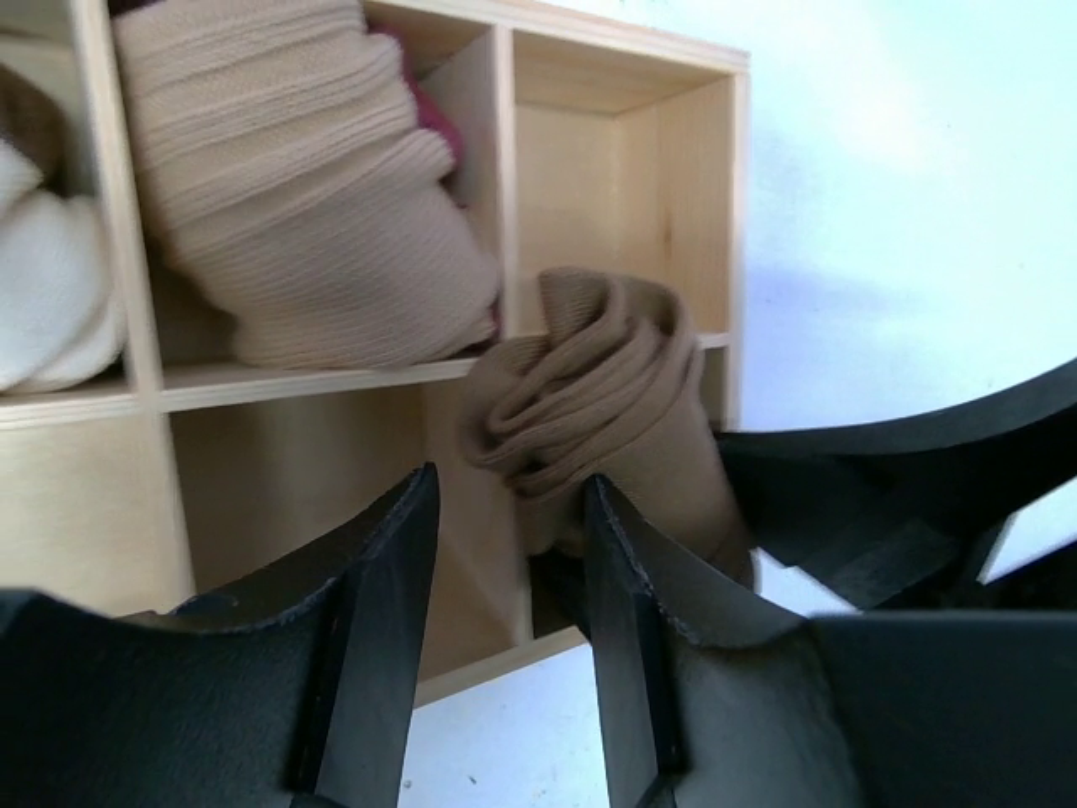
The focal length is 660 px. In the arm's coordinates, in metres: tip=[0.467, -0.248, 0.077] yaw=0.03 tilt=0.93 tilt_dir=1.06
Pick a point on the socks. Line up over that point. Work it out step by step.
Socks: pixel (589, 396)
Spot straight below the gripper: (509, 486)
Offset right in the picture ~ 0.009 m
Offset up in the picture ~ 0.022 m
Picture right, in the arm's axes = (cos(yaw), sin(yaw)) = (cos(0.03), sin(0.03)) = (1.000, 0.030)
Picture up, in the arm's axes = (-sin(yaw), cos(yaw)) = (-0.030, 1.000)
Move = offset right * picture right + offset up * picture up = 0.009 * (1.000, 0.030) + 0.022 * (-0.030, 1.000) = (0.008, 0.022) m
New position = tip + move = (0.467, -0.248) + (0.008, 0.022) = (0.475, -0.226) m
Distance to move = sqrt(0.008**2 + 0.022**2) = 0.023 m
Lined up before moving (within 0.02 m)? 0.023 >= 0.02, so no
